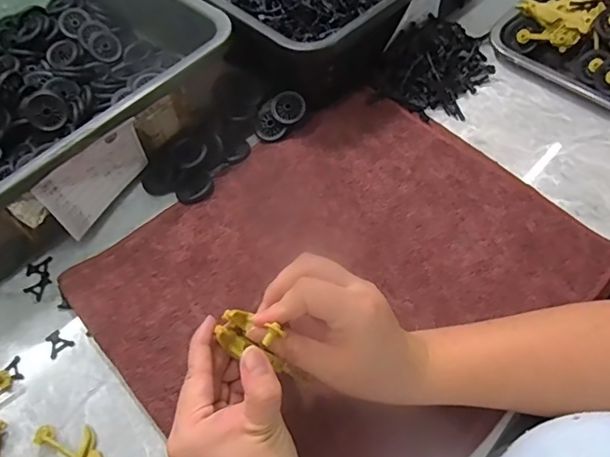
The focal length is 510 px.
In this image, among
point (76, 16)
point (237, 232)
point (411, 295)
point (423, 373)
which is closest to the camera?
point (423, 373)

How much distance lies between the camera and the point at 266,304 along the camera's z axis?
1.073ft

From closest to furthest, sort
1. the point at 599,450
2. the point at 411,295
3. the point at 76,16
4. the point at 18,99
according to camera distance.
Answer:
the point at 599,450
the point at 411,295
the point at 18,99
the point at 76,16

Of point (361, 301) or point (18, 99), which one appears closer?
point (361, 301)

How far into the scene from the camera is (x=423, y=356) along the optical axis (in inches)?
13.25

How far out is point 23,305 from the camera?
46.8 centimetres

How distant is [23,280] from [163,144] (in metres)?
0.181

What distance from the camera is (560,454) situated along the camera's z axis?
281 millimetres

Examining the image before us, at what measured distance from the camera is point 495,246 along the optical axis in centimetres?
46.3

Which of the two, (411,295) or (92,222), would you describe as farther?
(92,222)

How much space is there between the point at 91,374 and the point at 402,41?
453mm

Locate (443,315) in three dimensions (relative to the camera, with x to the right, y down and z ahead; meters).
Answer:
(0.116, 0.073, 0.424)

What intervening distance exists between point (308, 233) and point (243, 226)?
0.062m

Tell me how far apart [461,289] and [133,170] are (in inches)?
13.13

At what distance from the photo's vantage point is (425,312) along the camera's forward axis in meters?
0.424

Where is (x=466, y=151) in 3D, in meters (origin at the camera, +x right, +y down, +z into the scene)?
(0.168, -0.080, 0.525)

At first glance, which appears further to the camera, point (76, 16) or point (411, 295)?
point (76, 16)

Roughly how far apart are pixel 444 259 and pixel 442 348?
131mm

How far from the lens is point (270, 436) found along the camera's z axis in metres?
0.299

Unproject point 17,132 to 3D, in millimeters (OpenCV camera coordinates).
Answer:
(-300, -101, 548)

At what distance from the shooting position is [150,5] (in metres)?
0.587

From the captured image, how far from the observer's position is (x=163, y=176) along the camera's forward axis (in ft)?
1.718

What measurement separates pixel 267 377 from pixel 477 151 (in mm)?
347
